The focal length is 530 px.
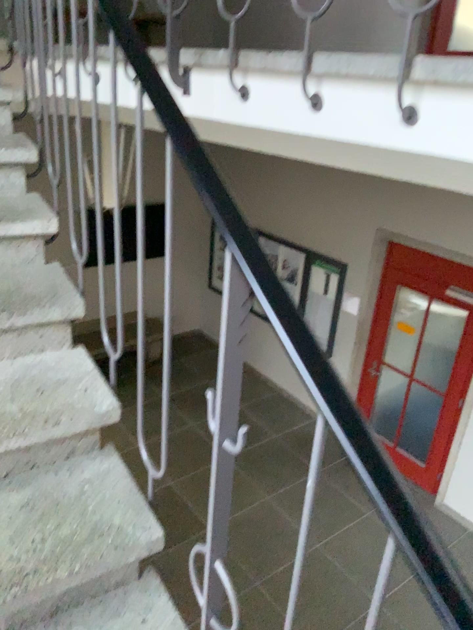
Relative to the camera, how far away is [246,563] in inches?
166

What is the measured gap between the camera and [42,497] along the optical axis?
1.25m

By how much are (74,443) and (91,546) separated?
315 mm

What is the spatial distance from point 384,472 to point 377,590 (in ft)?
0.58

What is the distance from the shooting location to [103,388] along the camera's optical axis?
1.43m

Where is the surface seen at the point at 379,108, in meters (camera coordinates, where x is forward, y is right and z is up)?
(1.29, 0.35, 0.49)

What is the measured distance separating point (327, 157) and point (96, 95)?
2.80 feet

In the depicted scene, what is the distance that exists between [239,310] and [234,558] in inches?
159

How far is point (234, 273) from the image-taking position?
0.76 metres

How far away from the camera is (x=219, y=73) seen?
5.43ft

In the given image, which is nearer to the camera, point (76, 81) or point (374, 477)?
point (374, 477)

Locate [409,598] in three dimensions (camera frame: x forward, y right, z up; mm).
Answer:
(3859, 1274, -2132)

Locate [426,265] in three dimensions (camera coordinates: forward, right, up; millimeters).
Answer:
(4824, 1751, 389)

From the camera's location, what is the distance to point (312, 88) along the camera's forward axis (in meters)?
1.41

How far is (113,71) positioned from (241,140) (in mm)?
561

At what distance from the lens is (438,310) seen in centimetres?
484

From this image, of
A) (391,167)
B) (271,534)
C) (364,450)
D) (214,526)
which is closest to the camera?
(364,450)

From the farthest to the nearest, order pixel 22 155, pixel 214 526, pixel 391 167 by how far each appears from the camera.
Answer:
1. pixel 22 155
2. pixel 391 167
3. pixel 214 526

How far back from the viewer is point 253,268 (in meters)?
0.73

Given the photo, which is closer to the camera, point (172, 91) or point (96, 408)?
point (96, 408)

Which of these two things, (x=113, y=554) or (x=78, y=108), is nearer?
(x=113, y=554)

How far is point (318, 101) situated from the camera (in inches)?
56.0

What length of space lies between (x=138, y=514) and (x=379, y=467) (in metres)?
0.78
